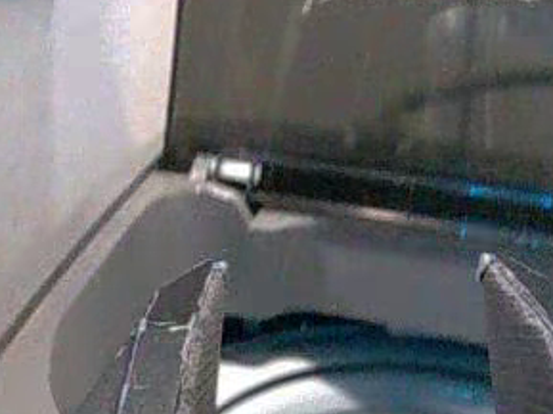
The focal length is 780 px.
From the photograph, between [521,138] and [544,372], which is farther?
[521,138]

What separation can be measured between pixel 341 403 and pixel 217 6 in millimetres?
293

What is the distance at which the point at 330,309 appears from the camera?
20.58 inches

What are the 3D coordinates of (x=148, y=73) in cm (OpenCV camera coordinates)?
(-12.0, -12.5, 72.6)

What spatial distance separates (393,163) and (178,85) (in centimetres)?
15.0

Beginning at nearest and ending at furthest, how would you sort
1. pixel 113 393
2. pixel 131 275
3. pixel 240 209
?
1. pixel 113 393
2. pixel 131 275
3. pixel 240 209

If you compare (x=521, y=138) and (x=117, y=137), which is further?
(x=117, y=137)

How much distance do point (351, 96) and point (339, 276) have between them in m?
0.117

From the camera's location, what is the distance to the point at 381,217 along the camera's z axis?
50.0 centimetres

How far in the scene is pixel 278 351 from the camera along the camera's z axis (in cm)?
55.4

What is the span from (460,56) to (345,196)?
0.372 ft

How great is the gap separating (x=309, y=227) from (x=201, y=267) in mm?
399

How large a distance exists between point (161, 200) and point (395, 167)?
155mm

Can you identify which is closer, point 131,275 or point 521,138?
point 131,275

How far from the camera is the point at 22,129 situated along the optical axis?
2.226 feet

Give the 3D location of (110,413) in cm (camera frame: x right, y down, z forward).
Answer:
(-1.7, 2.1, 7.9)

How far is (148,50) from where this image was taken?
0.718 metres

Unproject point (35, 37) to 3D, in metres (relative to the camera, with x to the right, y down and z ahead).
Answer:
(-0.212, -0.149, 0.677)

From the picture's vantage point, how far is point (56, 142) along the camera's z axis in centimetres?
75.1

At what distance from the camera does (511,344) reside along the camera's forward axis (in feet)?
0.317

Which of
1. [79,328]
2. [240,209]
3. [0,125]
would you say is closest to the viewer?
[79,328]

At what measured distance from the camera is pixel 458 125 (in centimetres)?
50.5

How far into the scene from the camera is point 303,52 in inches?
19.55
